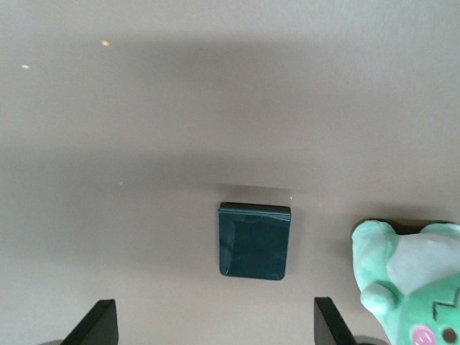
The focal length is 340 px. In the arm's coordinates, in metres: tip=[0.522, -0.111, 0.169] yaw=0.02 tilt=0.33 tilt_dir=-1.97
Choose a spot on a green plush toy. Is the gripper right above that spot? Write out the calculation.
Green plush toy: at (438, 293)
Going straight down, the gripper lands at: (249, 171)
Gap right in the picture ~ 0.129 m
Gap up in the picture ~ -0.025 m
Picture right, in the arm's axes = (cos(yaw), sin(yaw)) = (cos(0.02), sin(0.02)) = (1.000, 0.020)
Picture up, in the arm's axes = (-sin(yaw), cos(yaw)) = (-0.020, 1.000)
Move = gap right * picture right + gap up * picture up = 0.129 * (1.000, 0.020) + (-0.025) * (-0.020, 1.000) = (0.130, -0.022) m
Target = tip + move = (0.522, -0.111) + (0.130, -0.022) = (0.652, -0.133) m
Length of the move = sqrt(0.130**2 + (-0.022)**2) = 0.132 m
Lined up (within 0.02 m)? 0.132 >= 0.02, so no
